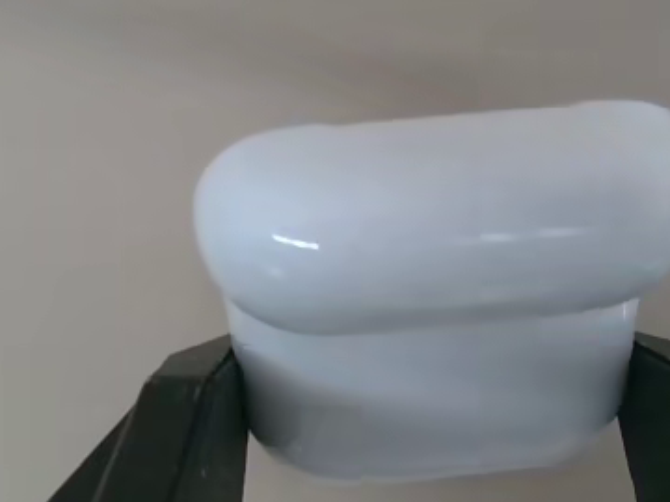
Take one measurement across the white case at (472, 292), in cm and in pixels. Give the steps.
True size ≈ 4.6 cm
Opposite edges: (228, 314), (665, 276)
Size in the image = sqrt((665 - 228)^2 + (314 - 276)^2) = 439 px
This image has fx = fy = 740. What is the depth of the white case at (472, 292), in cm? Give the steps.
Depth = focal length * true size / size in the image = 740 * 4.6 / 439 = 7.8 cm
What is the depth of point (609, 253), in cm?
7.1
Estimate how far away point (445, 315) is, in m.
0.07
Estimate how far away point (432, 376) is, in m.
0.08
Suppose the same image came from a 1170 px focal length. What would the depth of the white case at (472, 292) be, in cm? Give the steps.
Depth = focal length * true size / size in the image = 1170 * 4.6 / 439 = 12.3 cm
